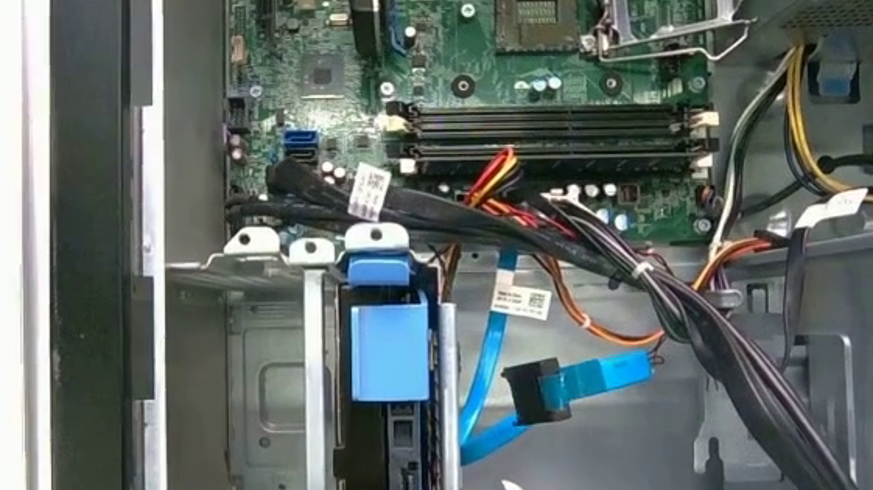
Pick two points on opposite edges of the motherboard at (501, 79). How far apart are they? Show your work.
Actual size ~ 24.1 cm
Opposite edges: (229, 79), (707, 79)
Size in the image = 707 - 229 = 478 px
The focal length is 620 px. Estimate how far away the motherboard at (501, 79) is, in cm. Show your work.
Distance = focal length * actual size / size in the image = 620 * 24.1 / 478 = 31.3 cm
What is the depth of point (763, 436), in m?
0.200
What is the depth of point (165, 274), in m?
0.161
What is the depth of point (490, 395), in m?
0.325
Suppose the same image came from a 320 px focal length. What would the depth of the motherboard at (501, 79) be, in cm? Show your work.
Distance = focal length * actual size / size in the image = 320 * 24.1 / 478 = 16.1 cm
